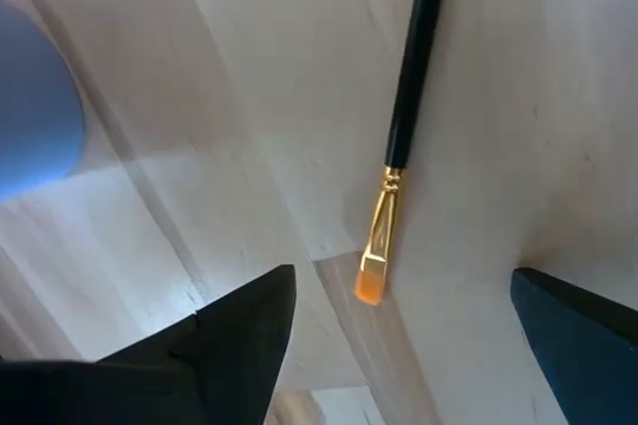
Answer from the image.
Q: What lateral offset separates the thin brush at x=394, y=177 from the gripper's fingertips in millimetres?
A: left by 5 millimeters
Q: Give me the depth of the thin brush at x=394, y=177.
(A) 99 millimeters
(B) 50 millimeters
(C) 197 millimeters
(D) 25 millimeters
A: (A) 99 millimeters
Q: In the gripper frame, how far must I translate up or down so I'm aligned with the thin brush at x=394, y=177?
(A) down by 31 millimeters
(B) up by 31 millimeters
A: (B) up by 31 millimeters
